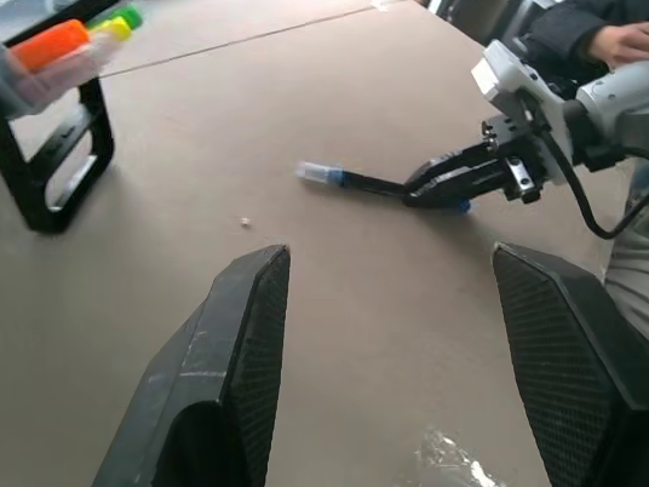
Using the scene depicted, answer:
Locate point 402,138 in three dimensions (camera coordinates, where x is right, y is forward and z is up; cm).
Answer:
(6.7, 40.8, 9.0)

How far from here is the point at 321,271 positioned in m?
0.28

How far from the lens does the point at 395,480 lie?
0.21 m

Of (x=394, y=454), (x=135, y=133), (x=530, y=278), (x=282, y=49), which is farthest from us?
(x=282, y=49)

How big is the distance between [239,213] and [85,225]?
0.269 ft

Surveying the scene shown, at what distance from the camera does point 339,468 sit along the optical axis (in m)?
0.20

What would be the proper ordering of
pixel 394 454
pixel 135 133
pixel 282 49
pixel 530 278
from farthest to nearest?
pixel 282 49 → pixel 135 133 → pixel 394 454 → pixel 530 278

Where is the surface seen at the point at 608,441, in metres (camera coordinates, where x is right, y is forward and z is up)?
(0.036, 0.060, -0.025)

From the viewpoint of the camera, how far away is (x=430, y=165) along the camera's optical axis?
344 millimetres

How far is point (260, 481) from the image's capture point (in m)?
0.07

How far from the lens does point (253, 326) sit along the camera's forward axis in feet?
0.23

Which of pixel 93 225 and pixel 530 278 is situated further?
pixel 93 225

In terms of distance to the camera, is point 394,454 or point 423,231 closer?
point 394,454

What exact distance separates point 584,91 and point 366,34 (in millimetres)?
295

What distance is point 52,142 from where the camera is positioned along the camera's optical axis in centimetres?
23.1

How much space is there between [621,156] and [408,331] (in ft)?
0.63

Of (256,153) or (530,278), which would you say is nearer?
(530,278)

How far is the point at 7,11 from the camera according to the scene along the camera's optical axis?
0.619 ft

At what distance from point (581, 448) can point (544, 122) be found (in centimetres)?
28.3

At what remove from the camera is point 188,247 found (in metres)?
0.26

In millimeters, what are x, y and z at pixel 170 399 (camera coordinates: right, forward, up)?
(-19, 61, -19)

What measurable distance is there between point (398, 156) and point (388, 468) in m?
0.25

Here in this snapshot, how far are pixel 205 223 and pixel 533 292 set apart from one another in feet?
0.71
